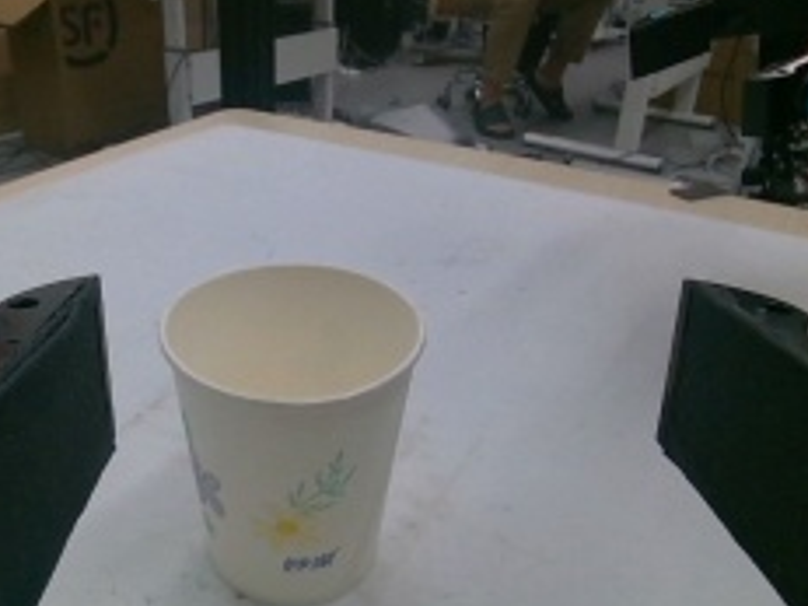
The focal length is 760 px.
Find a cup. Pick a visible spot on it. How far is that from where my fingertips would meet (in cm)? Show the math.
Where the fingertips would meet: at (383, 365), depth ≈ 11.4 cm
Cup: at (295, 422), depth ≈ 17.7 cm
Forward = object depth − fingertip depth = 17.7 − 11.4 = 6.3 cm
Right of the fingertips ≈ -1.5 cm
Down from the fingertips ≈ 1.7 cm
Total distance = √(forward² + right² + down²) = √(6.3² + (-1.5)² + 1.7²) = 6.7 cm
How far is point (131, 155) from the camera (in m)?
0.600
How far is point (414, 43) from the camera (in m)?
4.270
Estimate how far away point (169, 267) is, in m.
0.417
